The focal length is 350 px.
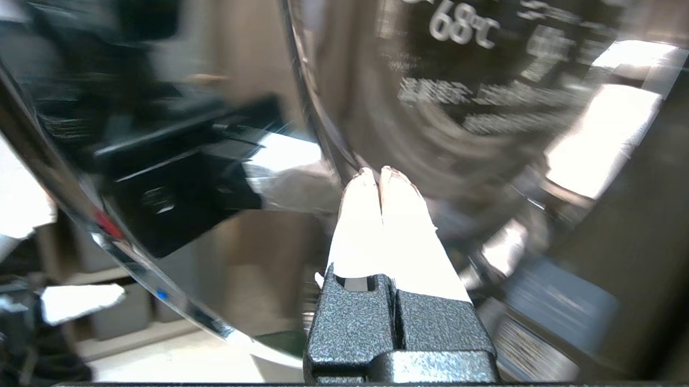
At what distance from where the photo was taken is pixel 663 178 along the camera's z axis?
381 mm

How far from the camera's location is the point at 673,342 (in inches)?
16.23

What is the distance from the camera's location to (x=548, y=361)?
0.512 m

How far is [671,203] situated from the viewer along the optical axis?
37.9cm

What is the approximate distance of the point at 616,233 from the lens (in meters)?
0.421

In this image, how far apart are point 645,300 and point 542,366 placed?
17.8 cm

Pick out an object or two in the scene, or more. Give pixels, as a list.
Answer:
- door glass [462, 104]

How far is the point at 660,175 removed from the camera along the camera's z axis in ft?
1.253

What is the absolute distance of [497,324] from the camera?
1.850 feet

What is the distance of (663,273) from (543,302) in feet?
0.474

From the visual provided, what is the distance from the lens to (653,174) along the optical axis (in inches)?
15.23

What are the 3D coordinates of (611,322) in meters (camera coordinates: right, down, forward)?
(0.333, 0.160, 0.439)

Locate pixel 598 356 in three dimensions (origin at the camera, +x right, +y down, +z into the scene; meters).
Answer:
(0.330, 0.212, 0.458)
